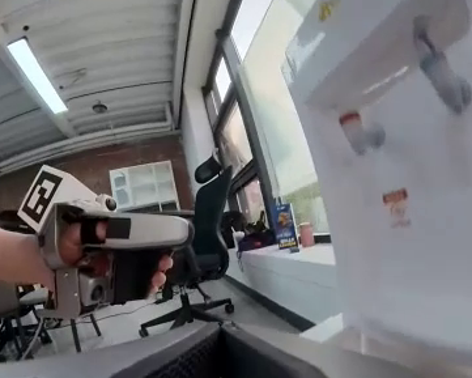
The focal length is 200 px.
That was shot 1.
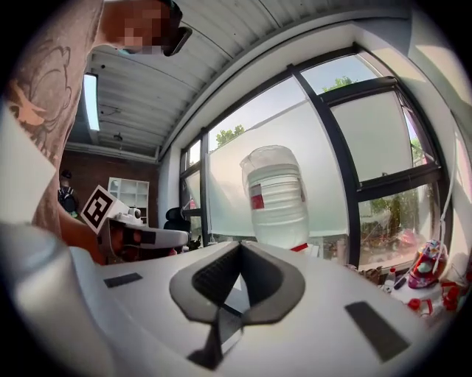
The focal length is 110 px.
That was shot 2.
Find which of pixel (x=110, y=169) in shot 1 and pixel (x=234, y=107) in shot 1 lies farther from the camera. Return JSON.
{"answer": "pixel (x=110, y=169) in shot 1"}

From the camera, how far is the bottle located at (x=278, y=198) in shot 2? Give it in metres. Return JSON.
{"answer_m": 0.40}

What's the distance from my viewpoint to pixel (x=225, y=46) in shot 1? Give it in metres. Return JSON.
{"answer_m": 1.86}

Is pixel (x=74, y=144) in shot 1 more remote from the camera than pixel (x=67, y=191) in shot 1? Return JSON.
{"answer": true}

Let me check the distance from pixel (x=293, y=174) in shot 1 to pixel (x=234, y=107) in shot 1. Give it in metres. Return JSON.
{"answer_m": 1.16}

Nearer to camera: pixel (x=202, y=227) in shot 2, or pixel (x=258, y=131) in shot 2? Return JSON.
{"answer": "pixel (x=258, y=131) in shot 2"}

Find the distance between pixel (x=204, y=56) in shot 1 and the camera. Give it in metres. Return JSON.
{"answer_m": 2.22}

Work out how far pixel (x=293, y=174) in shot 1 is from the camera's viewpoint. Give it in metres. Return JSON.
{"answer_m": 1.37}

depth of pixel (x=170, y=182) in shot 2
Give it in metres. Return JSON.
{"answer_m": 2.16}

